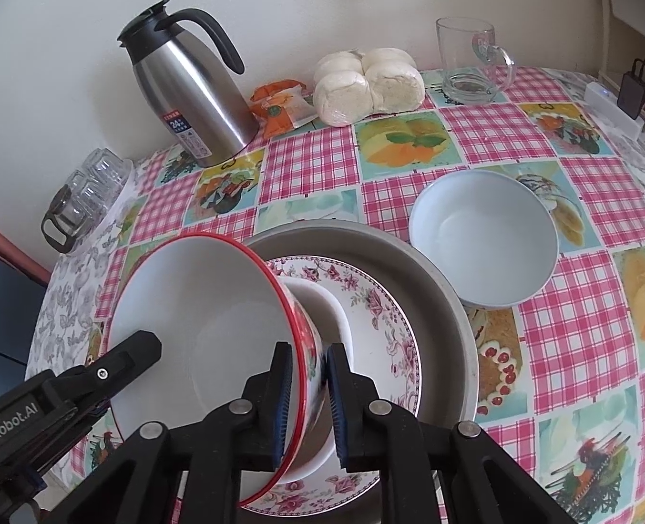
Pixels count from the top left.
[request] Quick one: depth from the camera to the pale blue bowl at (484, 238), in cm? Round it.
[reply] 21
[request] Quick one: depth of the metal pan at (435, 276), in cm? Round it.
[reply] 17
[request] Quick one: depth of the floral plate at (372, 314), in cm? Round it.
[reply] 19
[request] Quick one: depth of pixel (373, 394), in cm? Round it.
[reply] 9
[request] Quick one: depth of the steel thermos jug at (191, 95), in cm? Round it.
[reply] 33
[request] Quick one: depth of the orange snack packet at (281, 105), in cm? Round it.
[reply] 37
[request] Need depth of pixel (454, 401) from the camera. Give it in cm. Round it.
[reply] 14
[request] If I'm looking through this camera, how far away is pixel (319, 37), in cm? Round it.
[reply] 39
